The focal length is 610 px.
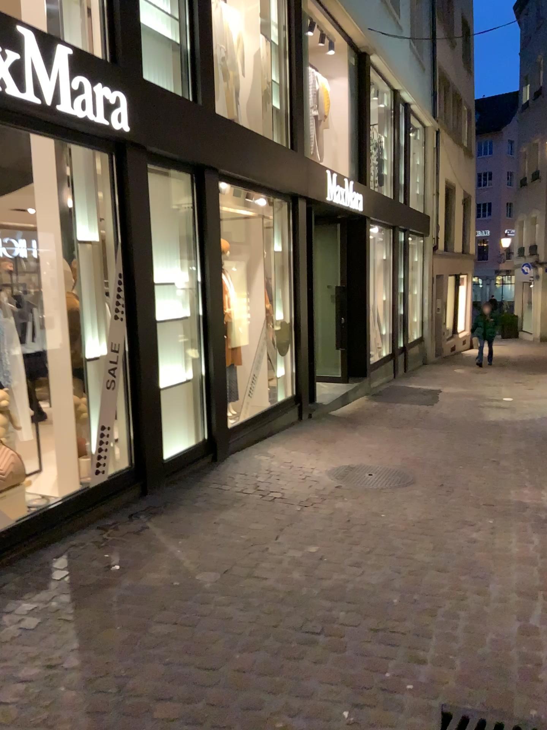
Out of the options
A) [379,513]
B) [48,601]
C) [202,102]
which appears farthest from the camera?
[202,102]

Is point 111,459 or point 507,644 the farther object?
point 111,459

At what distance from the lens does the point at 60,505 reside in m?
3.70

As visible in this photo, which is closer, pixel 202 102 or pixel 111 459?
pixel 111 459

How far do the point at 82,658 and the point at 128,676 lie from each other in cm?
23

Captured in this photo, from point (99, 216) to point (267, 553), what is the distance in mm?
2565

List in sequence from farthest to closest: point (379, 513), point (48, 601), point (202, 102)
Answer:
point (202, 102) > point (379, 513) > point (48, 601)

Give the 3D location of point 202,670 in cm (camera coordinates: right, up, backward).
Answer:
(-27, -120, -233)

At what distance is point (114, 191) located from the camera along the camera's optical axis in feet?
13.8

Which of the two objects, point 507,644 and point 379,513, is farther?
point 379,513

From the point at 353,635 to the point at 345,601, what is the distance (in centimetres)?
28

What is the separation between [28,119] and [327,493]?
3.09 metres

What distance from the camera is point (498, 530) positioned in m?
3.72

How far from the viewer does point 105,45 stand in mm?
4129

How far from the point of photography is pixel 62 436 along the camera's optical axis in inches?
176

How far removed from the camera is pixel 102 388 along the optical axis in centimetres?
415

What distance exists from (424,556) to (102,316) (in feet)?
8.49

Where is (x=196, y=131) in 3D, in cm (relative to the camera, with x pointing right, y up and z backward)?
(-58, 172, -463)

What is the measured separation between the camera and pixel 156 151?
4230mm

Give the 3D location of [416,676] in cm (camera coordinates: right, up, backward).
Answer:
(54, -120, -229)

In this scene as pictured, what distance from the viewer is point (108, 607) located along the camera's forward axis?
9.12 feet

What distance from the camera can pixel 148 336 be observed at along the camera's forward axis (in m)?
4.39

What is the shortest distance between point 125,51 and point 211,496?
10.4ft
